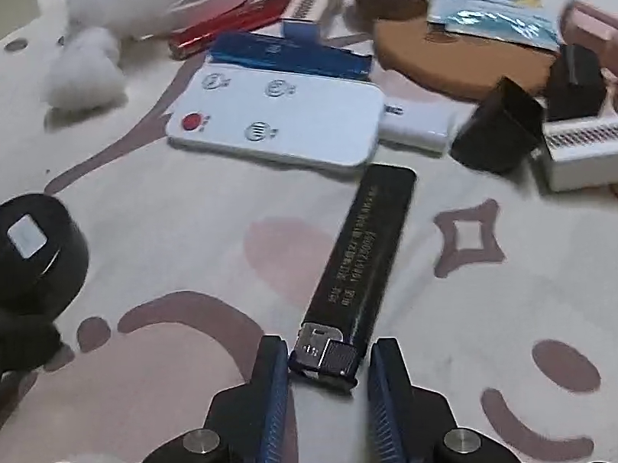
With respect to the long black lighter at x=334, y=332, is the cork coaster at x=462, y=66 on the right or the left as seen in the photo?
Right.
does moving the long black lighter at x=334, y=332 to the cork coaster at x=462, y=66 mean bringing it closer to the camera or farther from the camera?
Farther.
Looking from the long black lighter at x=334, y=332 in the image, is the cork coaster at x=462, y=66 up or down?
Up.
